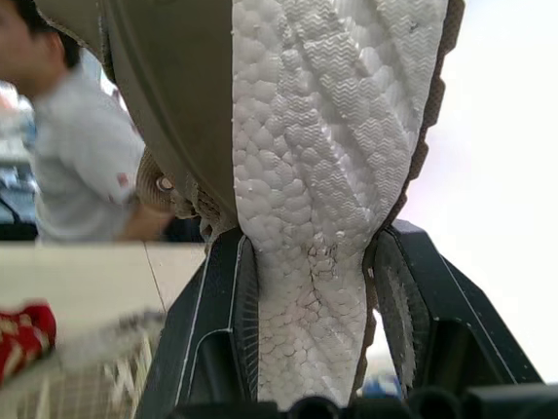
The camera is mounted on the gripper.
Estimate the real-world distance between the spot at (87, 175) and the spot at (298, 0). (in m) 0.934 meters.
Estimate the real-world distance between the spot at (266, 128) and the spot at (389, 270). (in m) 0.039 meters.
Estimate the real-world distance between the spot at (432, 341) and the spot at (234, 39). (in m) 0.062 meters.
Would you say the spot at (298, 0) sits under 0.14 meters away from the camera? Yes.
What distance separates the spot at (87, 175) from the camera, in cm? 88.3 centimeters.
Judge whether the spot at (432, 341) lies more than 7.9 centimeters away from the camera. No.
